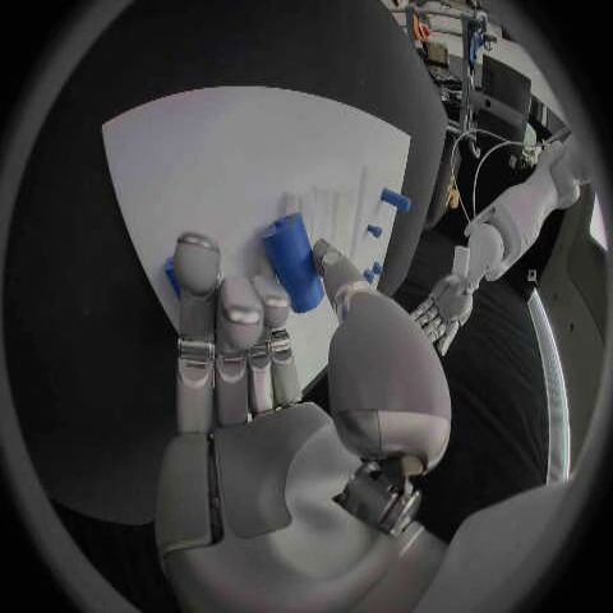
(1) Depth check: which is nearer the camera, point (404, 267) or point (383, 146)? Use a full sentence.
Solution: Between point (404, 267) and point (383, 146), the one more in the foreground is point (383, 146).
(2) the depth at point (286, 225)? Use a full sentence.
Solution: The distance between the lens and point (286, 225) is 118 millimeters.
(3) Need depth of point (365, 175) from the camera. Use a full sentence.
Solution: Along the camera's viewing axis, point (365, 175) is 177 millimeters out.
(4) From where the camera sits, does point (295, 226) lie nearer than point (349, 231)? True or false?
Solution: true
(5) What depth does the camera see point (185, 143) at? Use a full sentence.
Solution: The depth of point (185, 143) is 67 millimeters.
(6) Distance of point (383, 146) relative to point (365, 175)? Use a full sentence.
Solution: A string stretched from point (365, 175) to point (383, 146) would measure 51 millimeters.
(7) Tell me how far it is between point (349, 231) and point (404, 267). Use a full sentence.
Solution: Measured in 3D, the distance from point (349, 231) to point (404, 267) is 507 millimeters.
